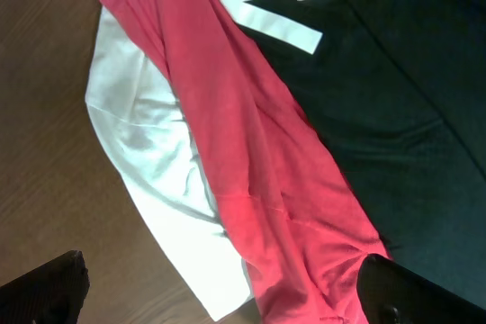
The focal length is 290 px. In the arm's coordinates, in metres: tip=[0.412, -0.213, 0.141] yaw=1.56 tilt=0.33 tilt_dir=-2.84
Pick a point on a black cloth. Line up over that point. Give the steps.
Black cloth: at (401, 84)
Where the gripper would land: (240, 187)
Error right in the image ≈ 0.109 m
Error up in the image ≈ 0.075 m
Image right, in the arm's axes = (cos(yaw), sin(yaw)) = (cos(1.56), sin(1.56)) = (0.011, 1.000)
Image up, in the arm's axes = (-sin(yaw), cos(yaw)) = (-1.000, 0.011)
Move = error right × image right + error up × image up = 0.109 × (0.011, 1.000) + 0.075 × (-1.000, 0.011) = (-0.074, 0.110) m
New position = tip + move = (0.412, -0.213) + (-0.074, 0.110) = (0.338, -0.103) m
Length of the move = √((-0.074)² + 0.110²) = 0.133 m
Lined up before the move (within 0.02 m)? 0.133 ≥ 0.02, so no
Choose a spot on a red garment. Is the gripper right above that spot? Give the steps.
Red garment: at (301, 232)
Where the gripper would land: (240, 187)
Error right in the image ≈ 0.047 m
Error up in the image ≈ -0.035 m
Image right, in the arm's axes = (cos(yaw), sin(yaw)) = (cos(1.56), sin(1.56)) = (0.011, 1.000)
Image up, in the arm's axes = (-sin(yaw), cos(yaw)) = (-1.000, 0.011)
Move = error right × image right + error up × image up = 0.047 × (0.011, 1.000) + (-0.035) × (-1.000, 0.011) = (0.036, 0.047) m
New position = tip + move = (0.412, -0.213) + (0.036, 0.047) = (0.448, -0.166) m
Length of the move = √(0.036² + 0.047²) = 0.059 m
Lined up (within 0.02 m)? 0.059 ≥ 0.02, so no
